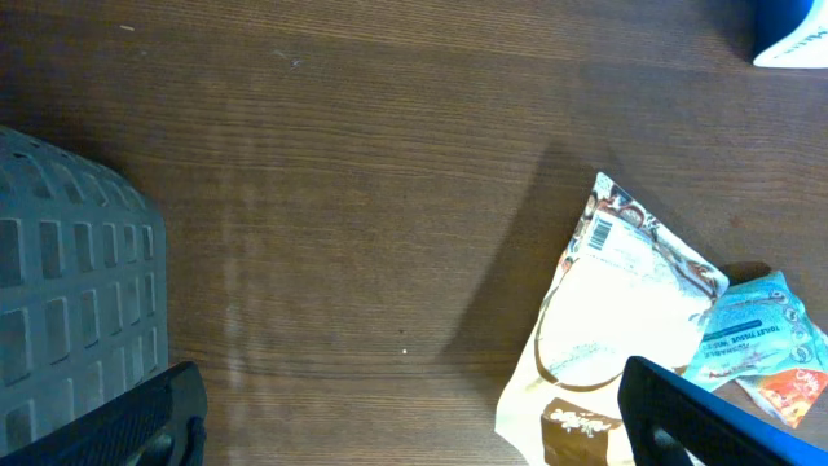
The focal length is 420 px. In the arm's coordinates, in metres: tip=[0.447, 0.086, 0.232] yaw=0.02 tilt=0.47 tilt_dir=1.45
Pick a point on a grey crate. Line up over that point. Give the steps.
Grey crate: at (82, 227)
Where the gripper would land: (393, 277)
Offset right in the image ≈ -0.162 m
Offset up in the image ≈ 0.035 m
Image right, in the arm's axes = (cos(yaw), sin(yaw)) = (cos(0.02), sin(0.02)) = (1.000, 0.020)
Image up, in the arm's axes = (-sin(yaw), cos(yaw)) = (-0.020, 1.000)
Move = offset right · image right + offset up · image up = -0.162 · (1.000, 0.020) + 0.035 · (-0.020, 1.000) = (-0.163, 0.032) m
Target = tip + move = (0.447, 0.086) + (-0.163, 0.032) = (0.284, 0.118) m
Length of the move = √((-0.163)² + 0.032²) = 0.166 m
Lined up already (within 0.02 m)? 0.166 ≥ 0.02, so no
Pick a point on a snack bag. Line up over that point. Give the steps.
Snack bag: at (637, 289)
Where the gripper would land: (393, 277)
Offset right in the image ≈ 0.183 m
Offset up in the image ≈ -0.006 m
Image right, in the arm's axes = (cos(yaw), sin(yaw)) = (cos(0.02), sin(0.02)) = (1.000, 0.020)
Image up, in the arm's axes = (-sin(yaw), cos(yaw)) = (-0.020, 1.000)
Move = offset right · image right + offset up · image up = 0.183 · (1.000, 0.020) + (-0.006) · (-0.020, 1.000) = (0.183, -0.002) m
Target = tip + move = (0.447, 0.086) + (0.183, -0.002) = (0.630, 0.084) m
Length of the move = √(0.183² + (-0.002)²) = 0.183 m
Lined up already (within 0.02 m)? 0.183 ≥ 0.02, so no
